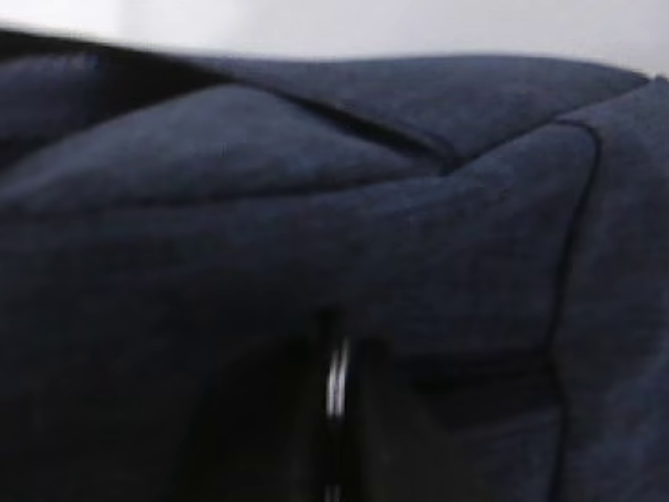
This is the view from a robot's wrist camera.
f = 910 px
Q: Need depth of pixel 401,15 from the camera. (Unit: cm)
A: That's 27.3 cm.
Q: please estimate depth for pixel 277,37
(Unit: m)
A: The depth is 0.303 m.
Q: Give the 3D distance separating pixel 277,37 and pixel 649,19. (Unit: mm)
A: approx 126 mm
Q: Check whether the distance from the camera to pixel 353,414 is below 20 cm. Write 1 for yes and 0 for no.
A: 1
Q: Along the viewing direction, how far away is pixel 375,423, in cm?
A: The camera is 9.6 cm from pixel 375,423.
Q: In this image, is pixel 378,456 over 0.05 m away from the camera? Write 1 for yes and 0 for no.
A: 1
